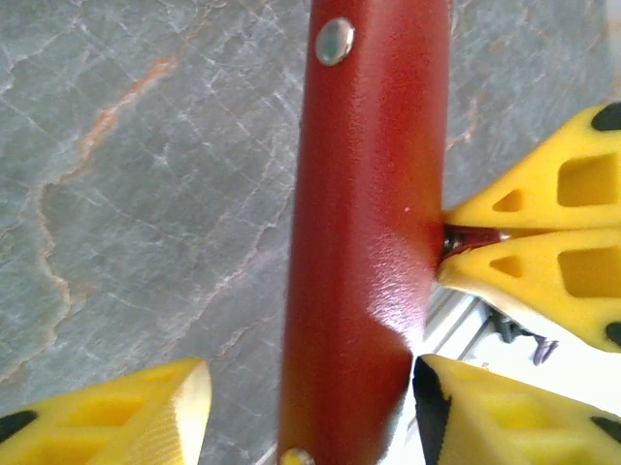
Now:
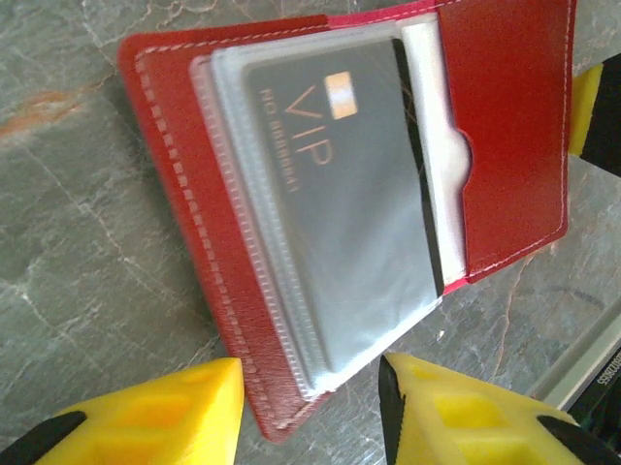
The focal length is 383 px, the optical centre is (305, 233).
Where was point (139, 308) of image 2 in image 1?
[216, 170]
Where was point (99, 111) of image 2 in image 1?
[182, 66]
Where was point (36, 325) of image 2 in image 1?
[171, 177]
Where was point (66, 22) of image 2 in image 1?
[162, 23]
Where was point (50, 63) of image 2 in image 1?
[159, 44]
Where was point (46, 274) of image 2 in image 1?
[172, 151]
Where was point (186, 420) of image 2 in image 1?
on the gripper
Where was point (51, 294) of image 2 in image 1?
[175, 161]
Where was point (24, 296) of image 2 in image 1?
[165, 162]
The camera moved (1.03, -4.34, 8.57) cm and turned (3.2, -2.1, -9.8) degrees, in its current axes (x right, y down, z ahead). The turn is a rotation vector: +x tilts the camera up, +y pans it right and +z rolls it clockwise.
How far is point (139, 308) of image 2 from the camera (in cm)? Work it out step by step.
In image 1: (216, 170)
Lens distortion: small
Without the rotation = (216, 170) rotated by (-3.2, 2.1, 9.8) degrees = (241, 179)
Disparity in y = 179 - 308 = -129 px
Pixels from centre = 179 - 233 = -54 px
Depth = (focal length · move down - pixels from centre · move ahead) / disparity = (383 · (-4.34) - (-54) · 8.57) / (-129) = (-1662.22 - (-462.78)) / (-129) = -1199.44 / (-129) = 9.3 cm
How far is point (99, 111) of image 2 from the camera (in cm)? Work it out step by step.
In image 1: (182, 66)
Lens distortion: small
Without the rotation = (182, 66) rotated by (-3.2, 2.1, 9.8) degrees = (227, 76)
Disparity in x = 227 - 99 = 128 px
Pixels from centre = 227 - 305 = -78 px
Depth = (focal length · move right - pixels from centre · move ahead) / disparity = (383 · 1.03 - (-78) · 8.57) / 128 = (394.49 - (-668.46)) / 128 = 1062.95 / 128 = 8.3 cm
